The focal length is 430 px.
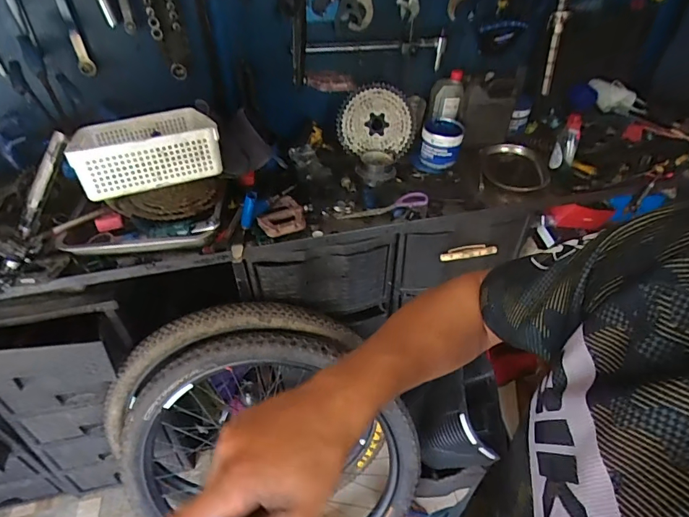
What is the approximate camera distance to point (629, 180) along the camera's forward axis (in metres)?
1.041

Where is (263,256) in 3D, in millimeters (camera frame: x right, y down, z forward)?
(-171, -3, 911)

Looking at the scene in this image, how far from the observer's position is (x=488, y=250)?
104.1cm

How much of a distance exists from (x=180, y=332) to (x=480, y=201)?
2.407 feet

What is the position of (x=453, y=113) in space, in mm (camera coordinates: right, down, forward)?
(305, -408, 1213)

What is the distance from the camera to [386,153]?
1121mm

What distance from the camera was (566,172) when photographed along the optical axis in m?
1.013

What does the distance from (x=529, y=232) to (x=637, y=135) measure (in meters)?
0.340

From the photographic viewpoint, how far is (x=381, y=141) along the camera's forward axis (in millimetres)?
1105

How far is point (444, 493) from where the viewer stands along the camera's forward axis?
128.0 centimetres

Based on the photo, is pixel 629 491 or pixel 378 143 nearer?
pixel 629 491

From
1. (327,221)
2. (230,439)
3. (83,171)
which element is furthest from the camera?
(327,221)

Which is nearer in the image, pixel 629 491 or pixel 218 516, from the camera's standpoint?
pixel 629 491

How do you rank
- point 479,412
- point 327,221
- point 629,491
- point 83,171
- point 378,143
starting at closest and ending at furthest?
point 629,491 → point 83,171 → point 327,221 → point 378,143 → point 479,412

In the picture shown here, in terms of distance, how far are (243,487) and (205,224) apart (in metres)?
0.610

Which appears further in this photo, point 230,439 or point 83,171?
point 83,171

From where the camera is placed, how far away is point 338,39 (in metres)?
1.063

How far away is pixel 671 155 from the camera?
106.6 centimetres

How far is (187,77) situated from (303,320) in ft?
2.047

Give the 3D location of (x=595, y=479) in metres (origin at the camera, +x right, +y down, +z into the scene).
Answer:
(0.126, 0.111, 0.217)

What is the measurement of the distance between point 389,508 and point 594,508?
1.008 m

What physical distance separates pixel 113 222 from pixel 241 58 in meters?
0.468

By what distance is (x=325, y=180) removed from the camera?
104.8 cm
